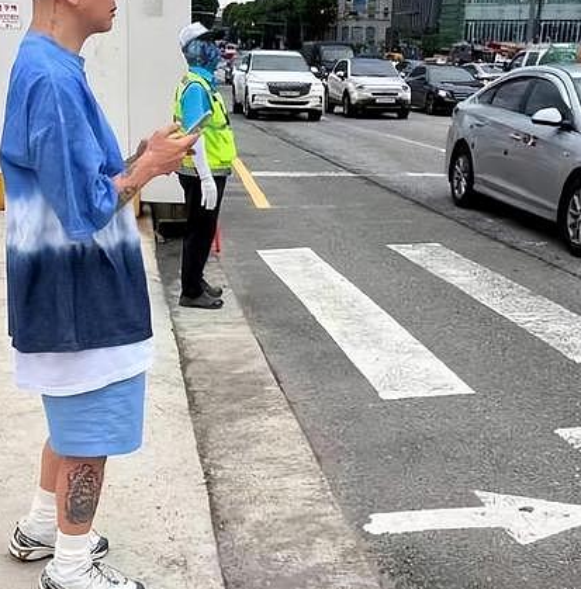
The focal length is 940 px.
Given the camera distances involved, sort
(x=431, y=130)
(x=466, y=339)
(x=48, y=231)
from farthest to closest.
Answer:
(x=431, y=130)
(x=466, y=339)
(x=48, y=231)

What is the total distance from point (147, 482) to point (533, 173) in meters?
6.60

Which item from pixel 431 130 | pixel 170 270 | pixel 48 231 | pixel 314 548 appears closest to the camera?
pixel 48 231

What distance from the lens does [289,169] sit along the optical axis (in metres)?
14.3

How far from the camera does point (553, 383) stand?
521 centimetres

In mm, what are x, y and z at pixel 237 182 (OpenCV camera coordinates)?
(-734, -1541, 12852)

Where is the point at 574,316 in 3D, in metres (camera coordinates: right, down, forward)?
(1.96, 0.16, 6.56)

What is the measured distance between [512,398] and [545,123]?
14.7 feet

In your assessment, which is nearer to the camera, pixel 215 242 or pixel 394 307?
pixel 394 307

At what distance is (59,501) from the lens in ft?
8.96

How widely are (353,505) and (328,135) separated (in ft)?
56.2

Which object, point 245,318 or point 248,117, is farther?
point 248,117

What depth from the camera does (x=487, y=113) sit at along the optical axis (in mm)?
10482

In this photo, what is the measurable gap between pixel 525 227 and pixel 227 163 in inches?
184

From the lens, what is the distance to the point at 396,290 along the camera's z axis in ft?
23.6

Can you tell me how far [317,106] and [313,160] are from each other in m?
9.25

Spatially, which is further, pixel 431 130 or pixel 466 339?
pixel 431 130

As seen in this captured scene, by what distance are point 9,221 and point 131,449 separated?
721mm

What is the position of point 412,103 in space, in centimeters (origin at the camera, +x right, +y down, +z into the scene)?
(391, -612, 3026)

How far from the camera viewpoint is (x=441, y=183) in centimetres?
1305

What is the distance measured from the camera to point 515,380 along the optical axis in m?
5.26

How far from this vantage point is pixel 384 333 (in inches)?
240

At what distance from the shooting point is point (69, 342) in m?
2.45
